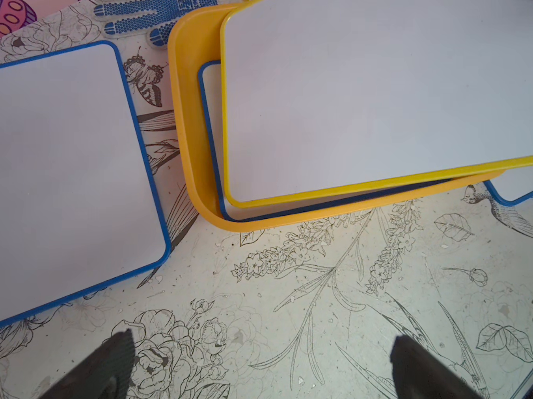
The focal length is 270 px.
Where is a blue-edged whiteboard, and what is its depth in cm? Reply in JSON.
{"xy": [59, 226], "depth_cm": 29.6}
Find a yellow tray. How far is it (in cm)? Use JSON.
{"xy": [193, 41], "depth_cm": 31.8}
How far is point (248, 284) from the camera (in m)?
0.29
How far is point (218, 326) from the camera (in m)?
0.28
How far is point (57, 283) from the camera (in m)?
0.28
